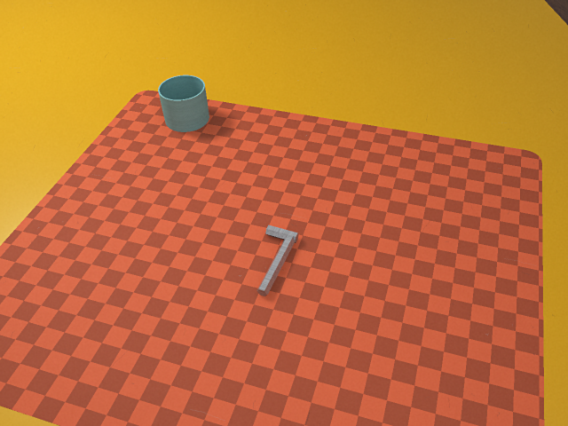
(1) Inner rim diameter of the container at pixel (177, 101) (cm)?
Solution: 4.0
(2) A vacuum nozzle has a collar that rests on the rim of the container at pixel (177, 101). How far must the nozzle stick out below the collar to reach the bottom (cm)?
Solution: 3.0
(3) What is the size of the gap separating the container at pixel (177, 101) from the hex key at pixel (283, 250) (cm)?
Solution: 14.8
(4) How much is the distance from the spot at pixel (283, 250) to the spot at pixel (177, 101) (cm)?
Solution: 18.2
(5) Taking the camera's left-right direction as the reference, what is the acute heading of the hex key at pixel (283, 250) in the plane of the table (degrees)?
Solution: 68
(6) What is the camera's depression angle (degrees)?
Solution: 45
